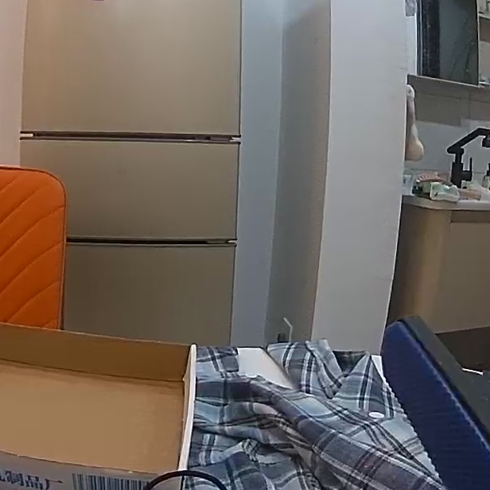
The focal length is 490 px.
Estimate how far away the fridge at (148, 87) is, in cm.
115.5
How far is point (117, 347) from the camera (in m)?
0.424
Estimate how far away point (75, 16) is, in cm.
108.9
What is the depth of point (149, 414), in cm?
36.7
